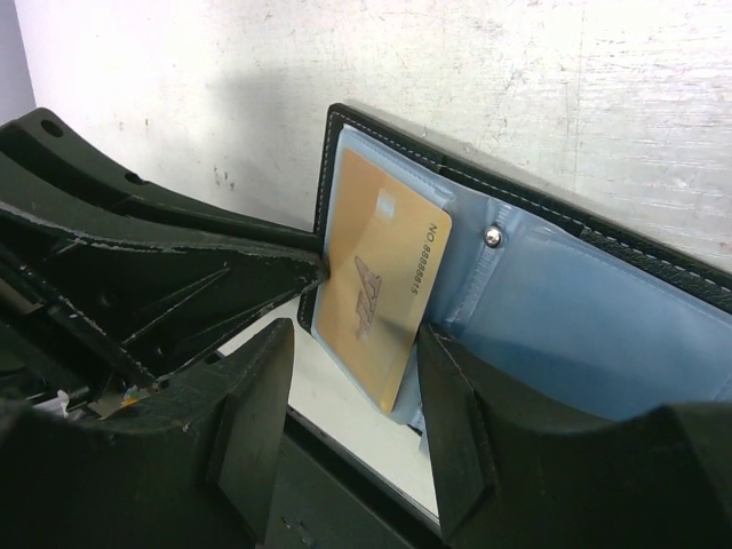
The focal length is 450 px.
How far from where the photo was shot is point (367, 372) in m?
0.171

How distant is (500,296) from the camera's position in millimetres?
126

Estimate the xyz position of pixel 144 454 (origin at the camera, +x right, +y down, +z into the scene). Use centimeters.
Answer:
(-2.3, 1.9, 4.7)

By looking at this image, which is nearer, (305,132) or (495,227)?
(495,227)

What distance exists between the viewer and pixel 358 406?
203mm

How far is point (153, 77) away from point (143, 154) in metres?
0.061

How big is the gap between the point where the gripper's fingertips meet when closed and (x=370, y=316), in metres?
0.016

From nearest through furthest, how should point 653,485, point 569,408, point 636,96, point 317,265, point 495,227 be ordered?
point 653,485, point 569,408, point 636,96, point 495,227, point 317,265

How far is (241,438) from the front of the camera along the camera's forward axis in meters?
0.084

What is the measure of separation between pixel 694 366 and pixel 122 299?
17.3cm

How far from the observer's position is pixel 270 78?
197 mm

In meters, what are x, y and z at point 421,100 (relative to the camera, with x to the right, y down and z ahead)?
(0.018, -0.055, 0.143)

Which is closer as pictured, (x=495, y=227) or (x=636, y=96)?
(x=636, y=96)

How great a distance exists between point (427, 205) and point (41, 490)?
0.111 meters

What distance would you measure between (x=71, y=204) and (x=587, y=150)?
0.515ft

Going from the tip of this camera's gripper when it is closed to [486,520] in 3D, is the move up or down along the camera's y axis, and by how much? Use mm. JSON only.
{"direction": "down", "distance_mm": 21}

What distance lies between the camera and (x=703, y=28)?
3.56 inches

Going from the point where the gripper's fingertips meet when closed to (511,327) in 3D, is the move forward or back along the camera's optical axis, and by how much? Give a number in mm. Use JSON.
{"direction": "back", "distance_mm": 24}

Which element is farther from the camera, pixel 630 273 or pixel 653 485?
pixel 630 273

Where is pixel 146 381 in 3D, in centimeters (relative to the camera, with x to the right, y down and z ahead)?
(-8.3, 4.2, 17.1)

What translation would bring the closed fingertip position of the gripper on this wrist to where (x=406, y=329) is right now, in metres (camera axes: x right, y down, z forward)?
(0.017, 0.000, 0.000)

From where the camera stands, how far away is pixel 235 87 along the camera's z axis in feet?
0.716

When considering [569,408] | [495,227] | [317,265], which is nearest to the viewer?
[569,408]

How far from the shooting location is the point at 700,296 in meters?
0.095

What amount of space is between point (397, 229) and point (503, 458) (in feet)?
0.297

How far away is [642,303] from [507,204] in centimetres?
4.0

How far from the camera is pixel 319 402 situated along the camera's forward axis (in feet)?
0.741
